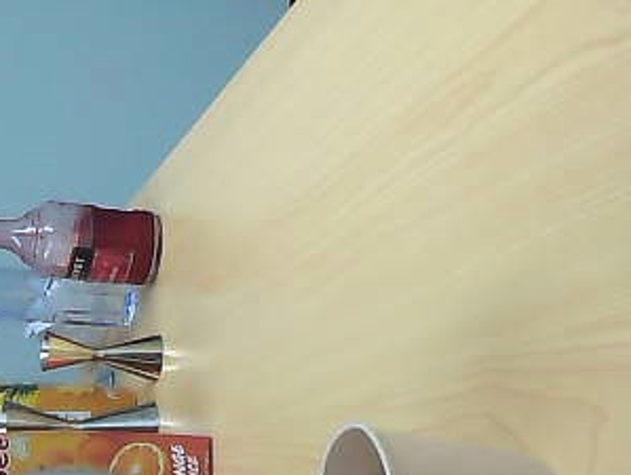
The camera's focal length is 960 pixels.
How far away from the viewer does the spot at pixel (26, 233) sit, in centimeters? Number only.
105.3
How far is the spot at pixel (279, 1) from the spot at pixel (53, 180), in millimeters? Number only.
899
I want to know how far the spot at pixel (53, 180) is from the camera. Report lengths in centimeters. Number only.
221.3
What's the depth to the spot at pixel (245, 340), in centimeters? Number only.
83.5
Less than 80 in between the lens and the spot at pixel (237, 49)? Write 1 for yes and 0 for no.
0
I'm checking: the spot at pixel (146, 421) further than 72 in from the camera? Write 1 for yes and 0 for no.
0
